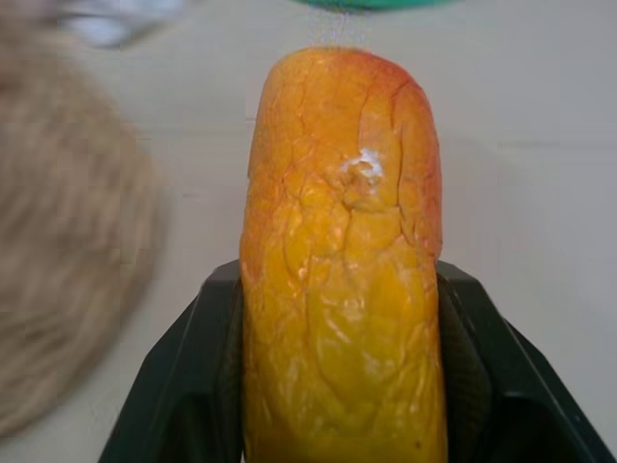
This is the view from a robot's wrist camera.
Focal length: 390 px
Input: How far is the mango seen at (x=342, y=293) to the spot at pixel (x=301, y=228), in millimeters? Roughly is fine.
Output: I'd say 14 mm.
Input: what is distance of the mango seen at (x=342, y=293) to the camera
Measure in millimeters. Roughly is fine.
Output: That's 63 mm.
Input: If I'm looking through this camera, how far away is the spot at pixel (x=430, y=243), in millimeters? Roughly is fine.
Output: 72 mm.
